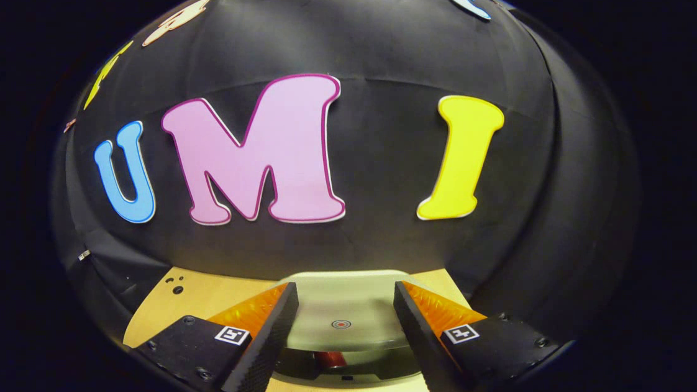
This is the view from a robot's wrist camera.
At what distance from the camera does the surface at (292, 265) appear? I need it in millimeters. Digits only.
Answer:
476
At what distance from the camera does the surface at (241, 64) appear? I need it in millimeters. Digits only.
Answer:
223
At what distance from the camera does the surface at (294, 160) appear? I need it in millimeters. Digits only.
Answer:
322
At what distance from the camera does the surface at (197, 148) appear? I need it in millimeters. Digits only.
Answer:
281
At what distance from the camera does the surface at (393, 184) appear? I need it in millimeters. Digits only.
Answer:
366
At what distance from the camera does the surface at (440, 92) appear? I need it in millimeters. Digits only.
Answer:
274
